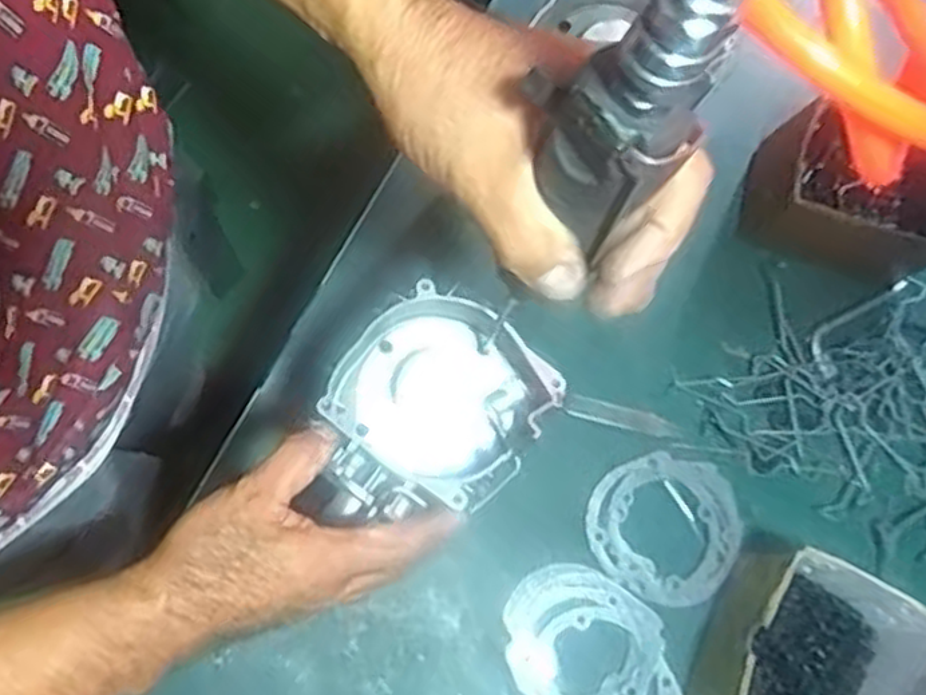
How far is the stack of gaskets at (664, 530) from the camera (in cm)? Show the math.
Edge pixels: (663, 449), (663, 610)
Actual span ≈ 12.5 cm
Span in the image = 610 − 449 = 161 px
Focal length ≈ 880 px
Depth = focal length × actual span ÷ span in the image = 880 × 12.5 ÷ 161 = 68.3 cm
